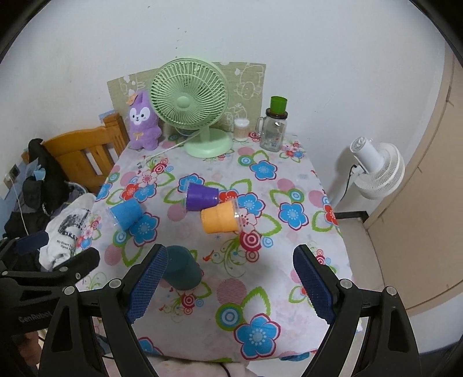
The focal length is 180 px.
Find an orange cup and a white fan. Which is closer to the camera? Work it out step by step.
Orange cup: at (222, 217), depth ≈ 35.8 cm
White fan: at (378, 174), depth ≈ 55.8 cm
Depths: 35.8 < 55.8
Closer to the camera: orange cup
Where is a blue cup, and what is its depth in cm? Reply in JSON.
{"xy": [126, 212], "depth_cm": 36.8}
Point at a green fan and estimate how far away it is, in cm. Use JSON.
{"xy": [188, 93], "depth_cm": 36.8}
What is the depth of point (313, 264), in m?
0.09
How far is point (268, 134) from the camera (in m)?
0.55
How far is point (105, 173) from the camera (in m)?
0.78
